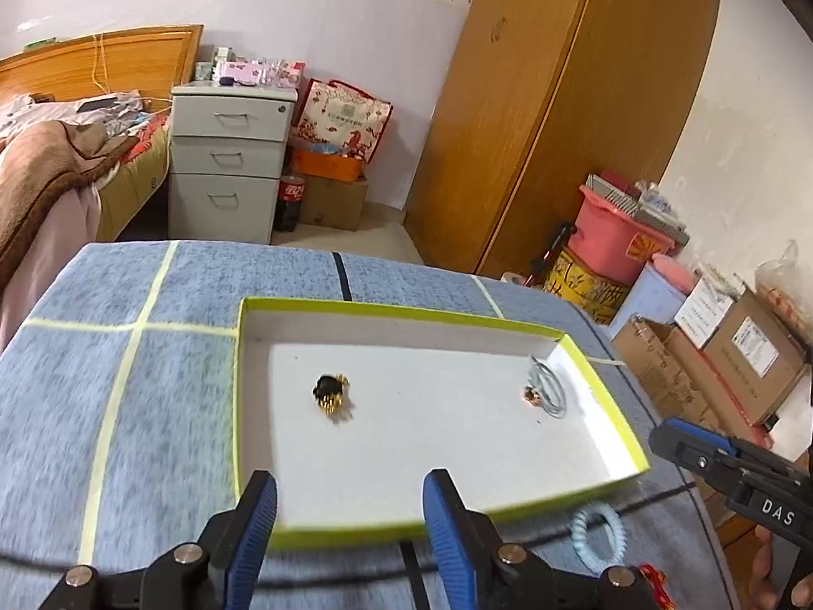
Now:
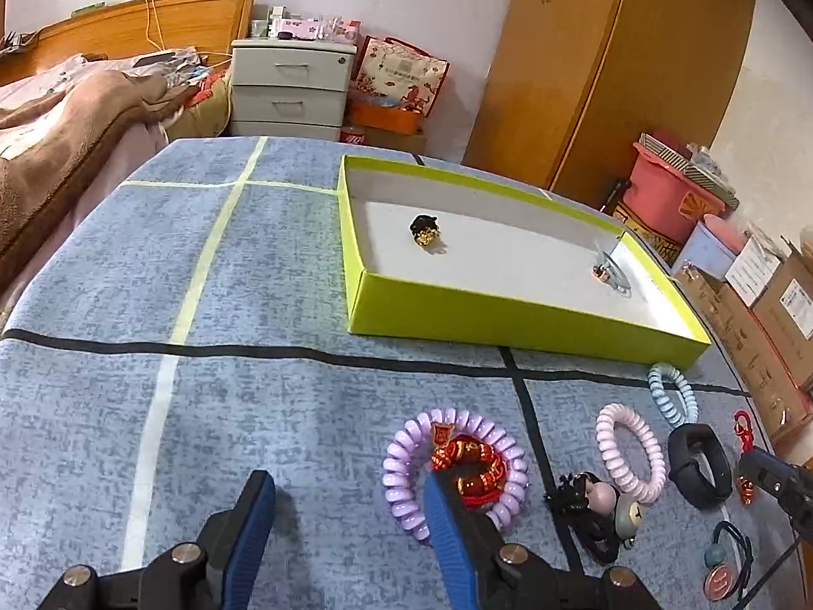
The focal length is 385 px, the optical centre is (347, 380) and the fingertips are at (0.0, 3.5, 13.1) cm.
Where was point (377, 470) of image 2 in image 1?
out of view
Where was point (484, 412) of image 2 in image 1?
out of view
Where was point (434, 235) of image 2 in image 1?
[339, 402]
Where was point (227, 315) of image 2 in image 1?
[125, 535]
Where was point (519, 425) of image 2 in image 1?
out of view
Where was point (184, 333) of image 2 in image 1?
[89, 553]
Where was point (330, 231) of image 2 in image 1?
[228, 401]
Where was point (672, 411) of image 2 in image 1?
[594, 561]
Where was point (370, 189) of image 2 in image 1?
[276, 331]
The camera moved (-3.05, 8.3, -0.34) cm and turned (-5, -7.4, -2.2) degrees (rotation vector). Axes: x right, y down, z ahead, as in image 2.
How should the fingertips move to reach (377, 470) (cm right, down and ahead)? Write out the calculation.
Match in image 1: out of view, so can't triangulate
Estimated depth ≈ 13.3 cm
Right of the camera = (x − centre x) × depth ÷ focal length = (377 − 347) × 13.3 ÷ 385 = 1.0 cm
Down from the camera = (y − centre y) × depth ÷ focal length = (470 − 380) × 13.3 ÷ 385 = 3.1 cm
Offset = (right, down, depth) − fingertips = (1.0, 3.1, 13.3) − (0.0, 3.5, 13.1) = (1.0, -0.4, 0.2) cm
Between the fingers? yes
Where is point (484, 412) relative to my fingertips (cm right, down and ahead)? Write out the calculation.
Match in image 1: out of view, so can't triangulate
Estimated depth ≈ 15.7 cm
Right of the camera ≈ 5.9 cm
Down from the camera ≈ 1.4 cm
Offset = (right, down, depth) − fingertips = (5.9, 1.4, 15.7) − (0.0, 3.5, 13.1) = (5.9, -2.1, 2.6) cm
Between the fingers? no
